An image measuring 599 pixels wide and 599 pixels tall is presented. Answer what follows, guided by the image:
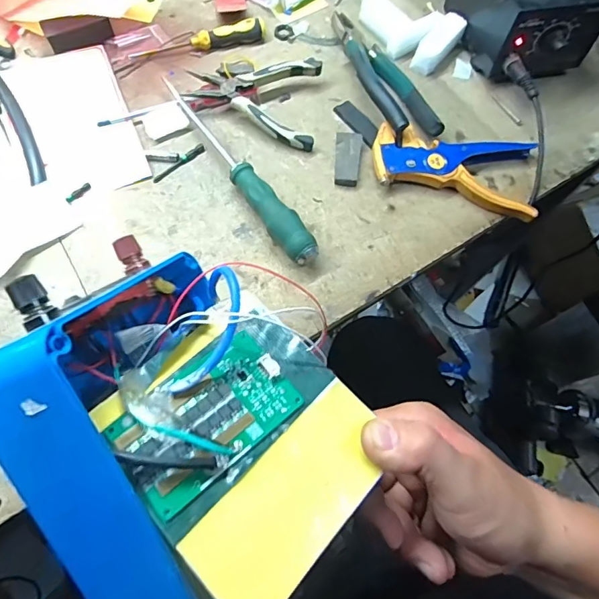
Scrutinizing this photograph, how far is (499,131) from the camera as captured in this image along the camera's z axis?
1.672 feet

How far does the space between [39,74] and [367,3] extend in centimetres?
38.5

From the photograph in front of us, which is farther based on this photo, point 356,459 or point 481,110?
point 481,110

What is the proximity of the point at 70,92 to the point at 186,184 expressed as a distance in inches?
6.92

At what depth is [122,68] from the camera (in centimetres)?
50.9

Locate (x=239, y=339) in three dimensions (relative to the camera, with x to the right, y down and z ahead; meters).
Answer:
(-0.035, 0.022, 0.269)

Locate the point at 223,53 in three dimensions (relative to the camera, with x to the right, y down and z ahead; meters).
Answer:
(-0.088, -0.284, 0.520)

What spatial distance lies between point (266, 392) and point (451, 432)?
11.9 cm

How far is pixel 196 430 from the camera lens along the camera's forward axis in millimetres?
237

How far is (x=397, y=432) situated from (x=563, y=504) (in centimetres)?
11.4

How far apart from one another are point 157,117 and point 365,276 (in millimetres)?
275

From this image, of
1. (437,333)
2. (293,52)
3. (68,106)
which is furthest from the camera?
(437,333)

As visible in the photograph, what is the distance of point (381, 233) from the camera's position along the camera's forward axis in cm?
45.6

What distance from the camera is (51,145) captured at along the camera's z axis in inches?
18.12

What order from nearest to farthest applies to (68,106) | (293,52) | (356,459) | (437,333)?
(356,459) < (68,106) < (293,52) < (437,333)

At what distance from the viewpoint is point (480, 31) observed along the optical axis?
0.516m

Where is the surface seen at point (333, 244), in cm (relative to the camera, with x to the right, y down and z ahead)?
(3.3, -5.3, 44.9)

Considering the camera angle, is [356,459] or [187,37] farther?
[187,37]

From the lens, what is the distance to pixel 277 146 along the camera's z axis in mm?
483

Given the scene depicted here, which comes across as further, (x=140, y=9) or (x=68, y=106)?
(x=140, y=9)

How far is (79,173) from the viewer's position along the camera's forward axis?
456 mm

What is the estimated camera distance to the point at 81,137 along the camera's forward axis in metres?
0.467

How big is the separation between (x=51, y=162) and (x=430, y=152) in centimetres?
38.2
